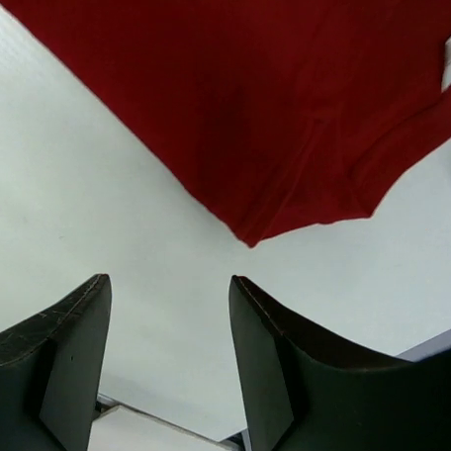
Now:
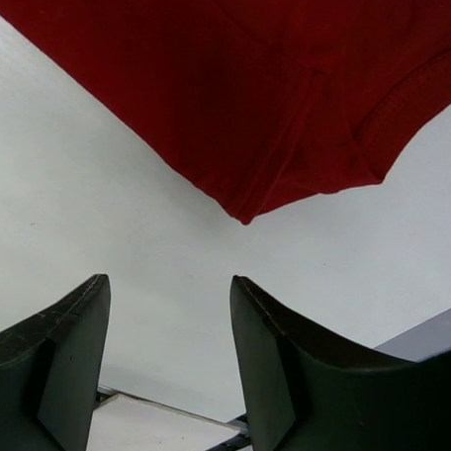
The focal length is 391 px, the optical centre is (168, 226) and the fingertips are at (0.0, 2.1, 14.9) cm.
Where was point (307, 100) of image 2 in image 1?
[309, 144]
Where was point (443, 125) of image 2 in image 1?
[426, 171]
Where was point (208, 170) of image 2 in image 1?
[221, 197]
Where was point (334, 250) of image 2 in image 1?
[329, 276]
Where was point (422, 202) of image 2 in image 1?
[408, 237]
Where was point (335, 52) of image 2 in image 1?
[334, 107]
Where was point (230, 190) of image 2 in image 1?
[240, 216]
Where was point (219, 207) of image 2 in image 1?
[228, 231]
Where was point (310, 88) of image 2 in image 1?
[311, 134]
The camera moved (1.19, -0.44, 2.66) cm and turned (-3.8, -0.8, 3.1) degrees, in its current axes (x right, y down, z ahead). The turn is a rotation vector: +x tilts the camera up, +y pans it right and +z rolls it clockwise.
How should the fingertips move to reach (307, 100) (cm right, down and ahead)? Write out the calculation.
Same point in image 1: (309, 144)
Lens distortion: small
Without the rotation = (309, 144) rotated by (3.8, 0.8, -3.1) degrees = (312, 108)
Shift in y = 108 - 100 = 8 px, too small to triangulate
Depth ~ 17.0 cm
Right of the camera = (x - centre x) * depth / focal length = (307 - 168) * 17.0 / 391 = 6.0 cm
Down from the camera = (y - centre y) * depth / focal length = (100 - 226) * 17.0 / 391 = -5.5 cm
From the fingertips = (right, down, depth) - fingertips = (6.0, -5.5, 17.0) - (0.0, 2.1, 14.9) = (6.0, -7.6, 2.1) cm
Is that point where the fingertips would close? no
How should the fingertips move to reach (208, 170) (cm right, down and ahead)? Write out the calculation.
Same point in image 1: (221, 197)
Lens distortion: small
Without the rotation = (221, 197) rotated by (3.8, 0.8, -3.1) degrees = (225, 168)
Shift in x = 225 - 208 = 17 px
Pixels from centre = 225 - 168 = 57 px
Depth = (focal length * move right - pixels from centre * move ahead) / shift = (391 * 1.19 - 57 * 2.66) / 17 = (465.29 - 151.62) / 17 = 313.67 / 17 = 18.5 cm
Right of the camera = (x - centre x) * depth / focal length = (208 - 168) * 18.5 / 391 = 1.9 cm
Down from the camera = (y - centre y) * depth / focal length = (170 - 226) * 18.5 / 391 = -2.6 cm
From the fingertips = (right, down, depth) - fingertips = (1.9, -2.6, 18.5) - (0.0, 2.1, 14.9) = (1.9, -4.7, 3.6) cm
Is that point where the fingertips would close? no
